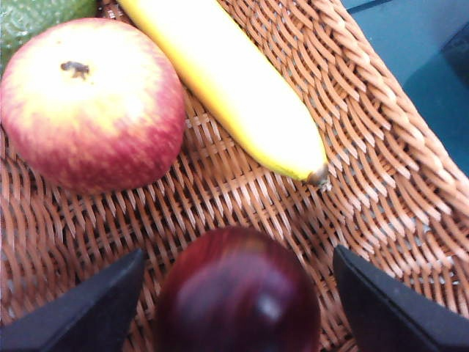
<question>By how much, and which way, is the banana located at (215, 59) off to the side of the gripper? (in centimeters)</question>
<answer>Left by 1.2 cm</answer>
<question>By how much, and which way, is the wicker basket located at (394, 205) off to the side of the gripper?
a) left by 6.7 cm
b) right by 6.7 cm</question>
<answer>b)</answer>
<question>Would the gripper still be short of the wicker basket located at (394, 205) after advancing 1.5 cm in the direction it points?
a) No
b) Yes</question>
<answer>b)</answer>
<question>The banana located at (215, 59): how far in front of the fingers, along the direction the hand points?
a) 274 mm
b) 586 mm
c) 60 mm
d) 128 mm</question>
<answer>c)</answer>
